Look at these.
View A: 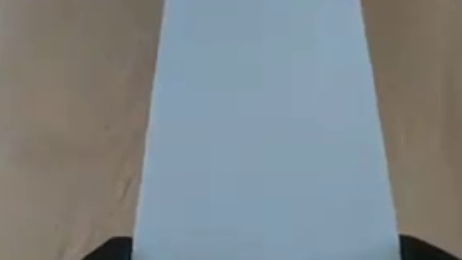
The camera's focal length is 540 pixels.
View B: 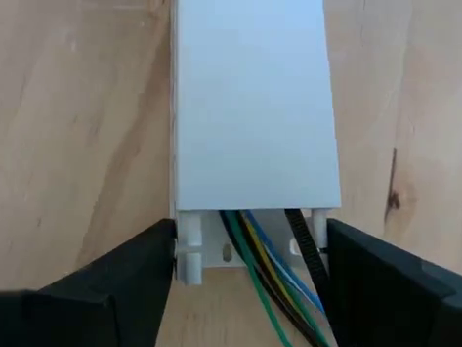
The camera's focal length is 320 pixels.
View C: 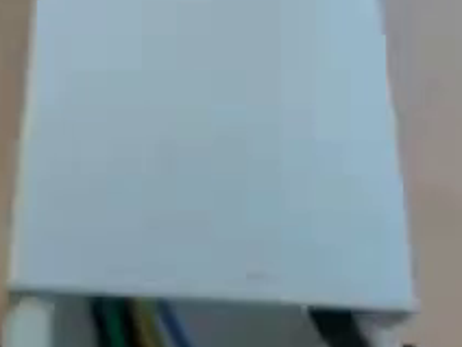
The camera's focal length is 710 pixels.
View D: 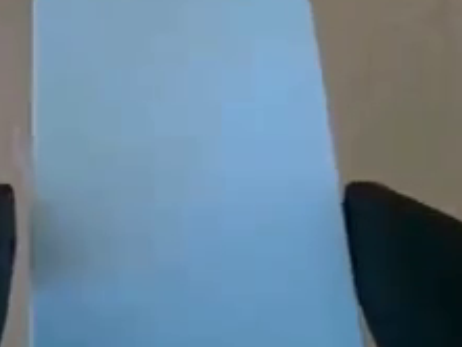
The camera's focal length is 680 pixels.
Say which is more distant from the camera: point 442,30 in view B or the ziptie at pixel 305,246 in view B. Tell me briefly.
Point 442,30 in view B sits farther back.
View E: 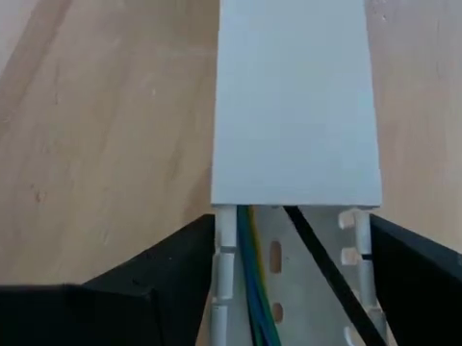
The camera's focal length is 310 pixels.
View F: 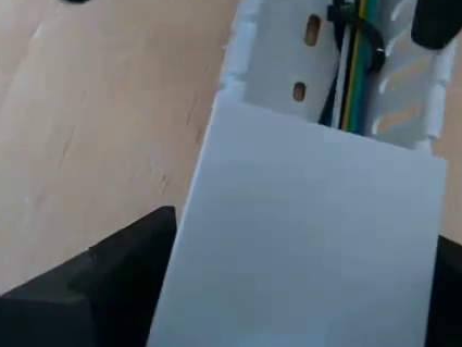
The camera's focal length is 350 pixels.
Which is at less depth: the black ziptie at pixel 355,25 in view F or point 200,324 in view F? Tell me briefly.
Point 200,324 in view F is nearer.
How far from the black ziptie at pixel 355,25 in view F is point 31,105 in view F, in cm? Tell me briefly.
About 12.0 cm, straight-line.
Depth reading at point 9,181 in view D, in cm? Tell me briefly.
I'd say 16.0 cm.
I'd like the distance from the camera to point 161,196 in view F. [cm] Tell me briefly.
12.2 cm or so.
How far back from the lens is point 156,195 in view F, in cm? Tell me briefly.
Roughly 12.2 cm from the viewpoint.
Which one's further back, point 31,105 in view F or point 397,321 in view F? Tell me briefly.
Point 31,105 in view F is farther.
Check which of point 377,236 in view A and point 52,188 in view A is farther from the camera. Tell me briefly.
point 52,188 in view A
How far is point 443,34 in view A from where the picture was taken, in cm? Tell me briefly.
It's 21.1 cm away.
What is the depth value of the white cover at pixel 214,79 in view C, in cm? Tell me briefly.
Around 9.7 cm.
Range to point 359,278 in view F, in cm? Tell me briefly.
That's 6.6 cm.
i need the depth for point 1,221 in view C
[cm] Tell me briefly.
Roughly 13.1 cm from the viewpoint.
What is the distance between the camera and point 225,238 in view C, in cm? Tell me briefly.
Its depth is about 8.5 cm.
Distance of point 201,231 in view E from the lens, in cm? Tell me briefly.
It's 9.0 cm away.
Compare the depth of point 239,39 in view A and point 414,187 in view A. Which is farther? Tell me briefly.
Point 414,187 in view A is more distant.
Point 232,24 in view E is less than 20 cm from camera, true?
Yes
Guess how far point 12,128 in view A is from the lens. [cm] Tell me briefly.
I'd say 18.0 cm.
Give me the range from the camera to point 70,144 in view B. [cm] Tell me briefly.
12.9 cm or so.
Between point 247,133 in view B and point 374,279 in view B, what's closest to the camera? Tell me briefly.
point 374,279 in view B
